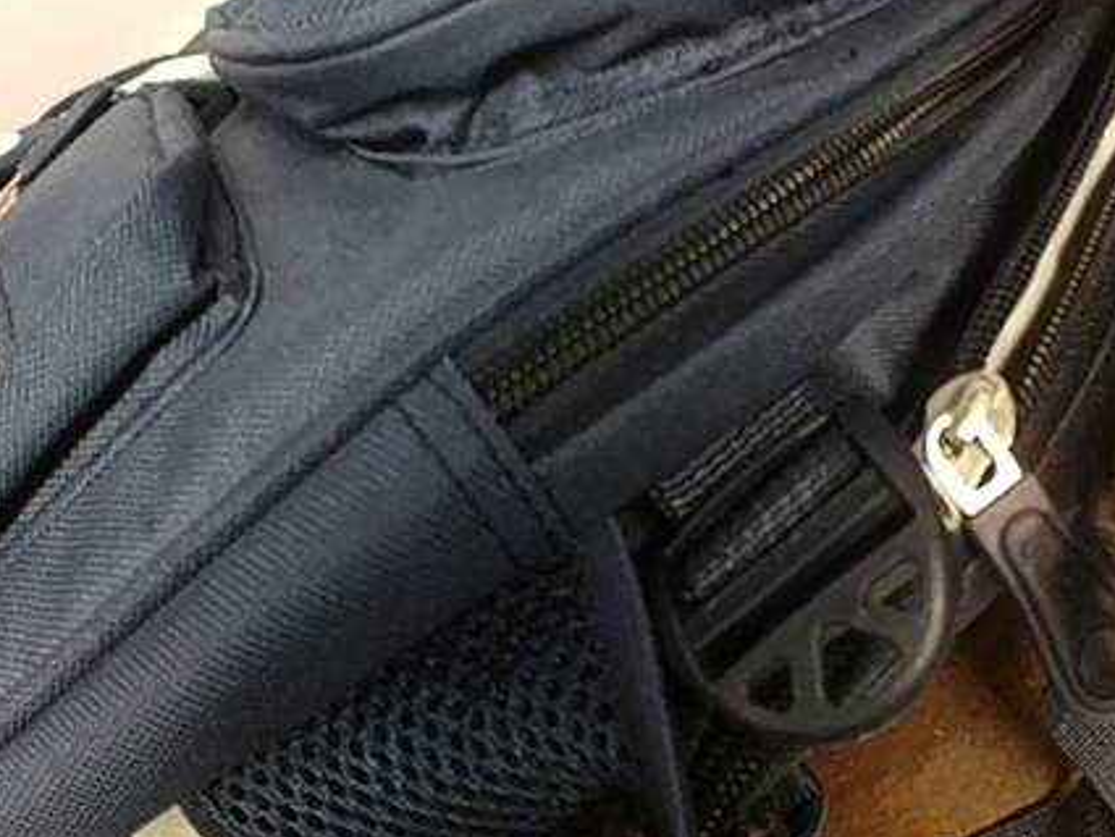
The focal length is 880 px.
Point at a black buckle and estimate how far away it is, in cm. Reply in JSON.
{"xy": [809, 633], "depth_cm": 8.4}
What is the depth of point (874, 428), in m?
0.09
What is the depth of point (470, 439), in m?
0.08
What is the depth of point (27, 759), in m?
0.07
